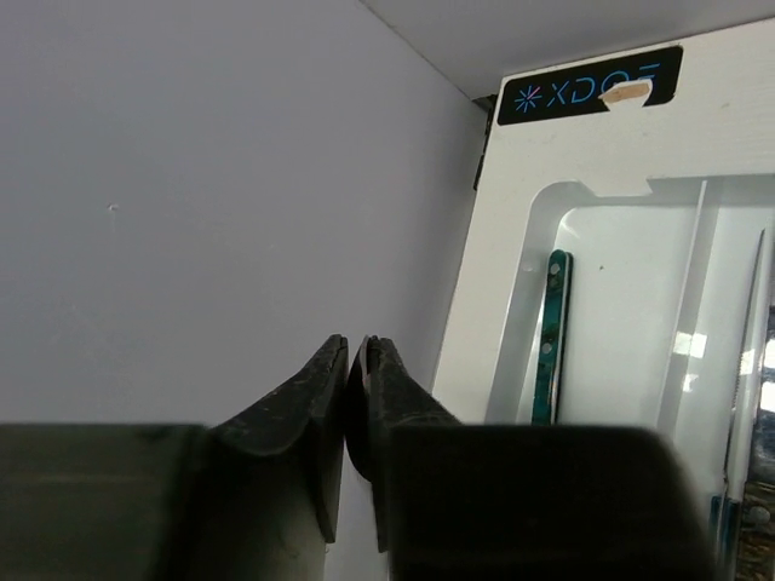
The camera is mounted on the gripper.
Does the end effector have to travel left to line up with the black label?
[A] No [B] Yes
[A] No
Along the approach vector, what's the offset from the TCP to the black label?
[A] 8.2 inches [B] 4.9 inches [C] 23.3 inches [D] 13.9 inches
[A] 8.2 inches
